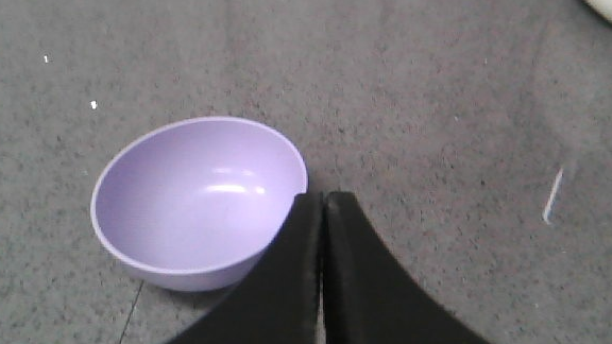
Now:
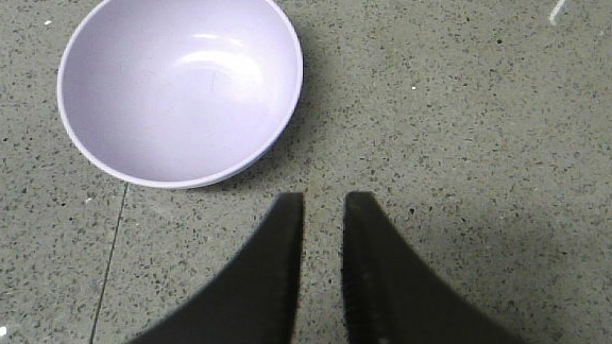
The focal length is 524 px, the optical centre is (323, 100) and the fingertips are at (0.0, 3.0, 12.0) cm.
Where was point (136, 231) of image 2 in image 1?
out of view
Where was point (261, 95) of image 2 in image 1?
[270, 215]
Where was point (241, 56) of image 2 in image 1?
[256, 185]
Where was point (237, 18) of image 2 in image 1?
[254, 153]
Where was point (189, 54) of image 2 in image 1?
[210, 185]
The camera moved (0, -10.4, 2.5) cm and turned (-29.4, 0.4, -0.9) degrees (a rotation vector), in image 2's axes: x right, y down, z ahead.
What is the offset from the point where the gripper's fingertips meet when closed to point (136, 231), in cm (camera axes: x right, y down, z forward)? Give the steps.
Match in image 1: out of view, so can't triangulate
Depth by eye ≈ 31.0 cm
Right of the camera = (x - centre x) * depth / focal length = (136 - 323) * 31.0 / 524 = -11.1 cm
Down from the camera = (y - centre y) * depth / focal length = (231 - 100) * 31.0 / 524 = 7.8 cm
Offset = (right, down, depth) - fingertips = (-11.1, 7.8, 31.0) - (0.0, 3.0, 12.0) = (-11.1, 4.8, 19.0) cm
Between the fingers? no
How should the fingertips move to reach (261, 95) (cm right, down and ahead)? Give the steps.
Match in image 1: (270, 215)
Lens distortion: small
Corrected for the turn = (270, 215) rotated by (29.4, -0.4, 0.9) degrees = (265, -61)
Disparity in y = -61 - 95 = -156 px
Pixels from centre = -61 - 100 = -161 px
Depth = (focal length * move down - pixels from centre * move ahead) / disparity = (524 * (-10.4) - (-161) * 2.5) / (-156) = (-5449.6 - (-402.5)) / (-156) = -5047.1 / (-156) = 32.4 cm
Right of the camera = (x - centre x) * depth / focal length = (261 - 323) * 32.4 / 524 = -3.8 cm
Down from the camera = (y - centre y) * depth / focal length = (95 - 100) * 32.4 / 524 = -0.3 cm
Offset = (right, down, depth) - fingertips = (-3.8, -0.3, 32.4) - (0.0, 3.0, 12.0) = (-3.8, -3.3, 20.4) cm
Between the fingers? no
